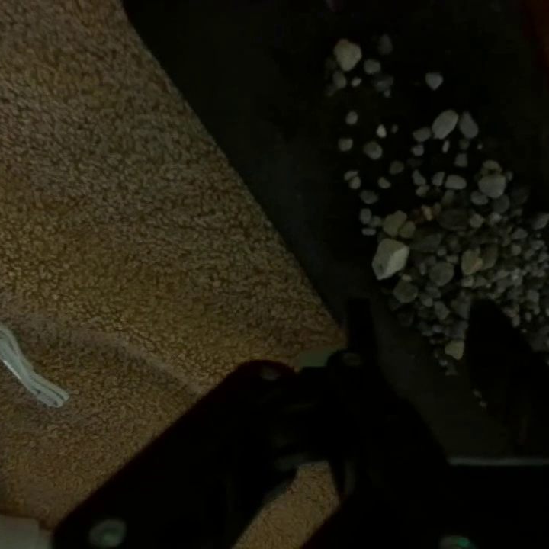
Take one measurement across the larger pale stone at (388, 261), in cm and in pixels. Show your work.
True size ~ 1.5 cm
Opposite edges: (382, 279), (397, 241)
Size in the image = sqrt((397 - 382)**2 + (279 - 241)**2) = 41 px
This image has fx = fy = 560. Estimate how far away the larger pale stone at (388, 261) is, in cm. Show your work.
Depth = focal length * true size / size in the image = 560 * 1.5 / 41 = 20.5 cm
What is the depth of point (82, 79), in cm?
19.6
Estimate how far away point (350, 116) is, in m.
0.184
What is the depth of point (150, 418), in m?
0.250
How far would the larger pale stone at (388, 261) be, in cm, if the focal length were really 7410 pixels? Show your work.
Depth = focal length * true size / size in the image = 7410 * 1.5 / 41 = 271.1 cm
